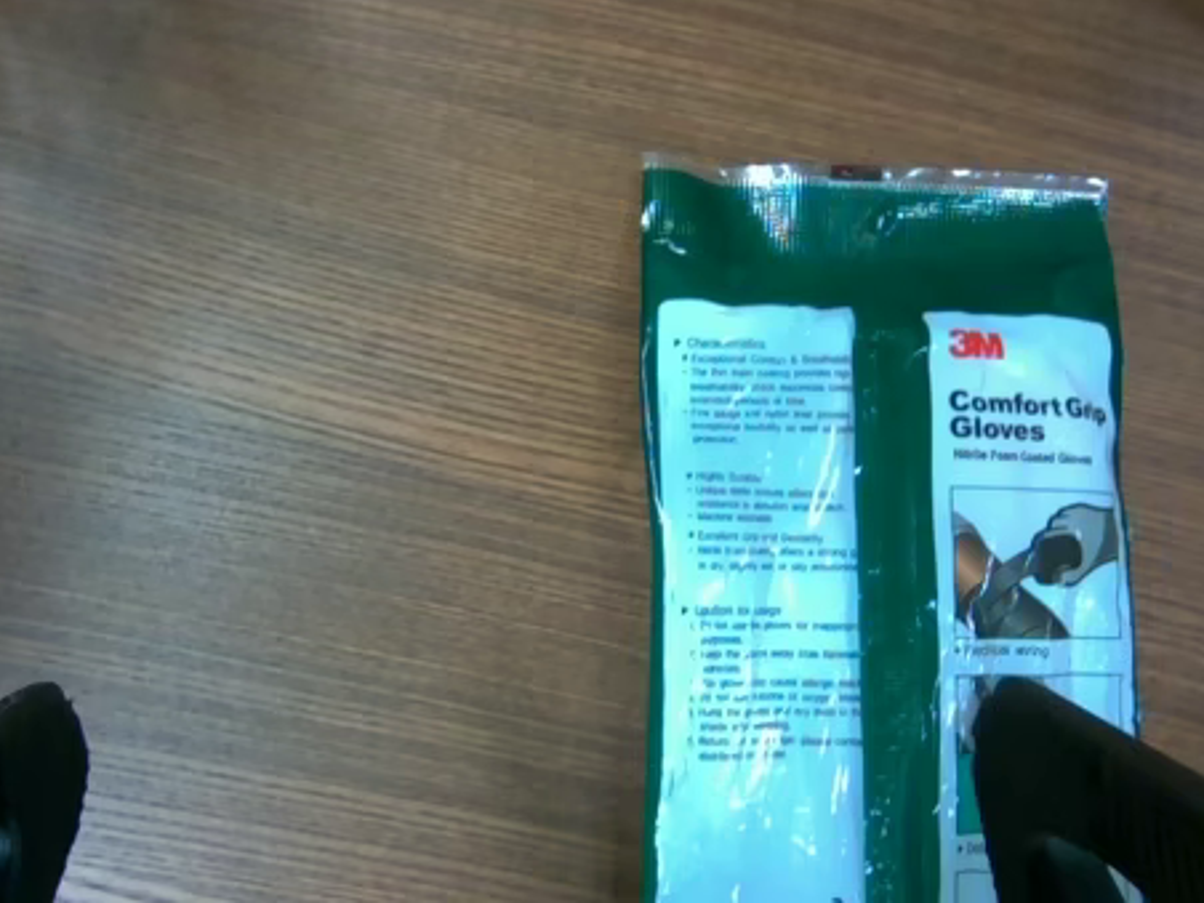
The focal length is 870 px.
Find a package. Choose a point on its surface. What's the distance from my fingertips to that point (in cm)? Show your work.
Where the fingertips would meet: at (527, 732), depth ≈ 9.5 cm
Package: at (880, 347), depth ≈ 23.1 cm
Ahead = object depth - fingertip depth = 23.1 - 9.5 = 13.6 cm
Right of the fingertips ≈ 9.3 cm
Down from the fingertips ≈ -5.5 cm
Total distance = √(ahead² + right² + down²) = √(13.6² + 9.3² + (-5.5)²) = 17.4 cm
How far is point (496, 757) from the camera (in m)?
0.225
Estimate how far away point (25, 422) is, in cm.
22.9
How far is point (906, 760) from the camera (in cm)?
21.4
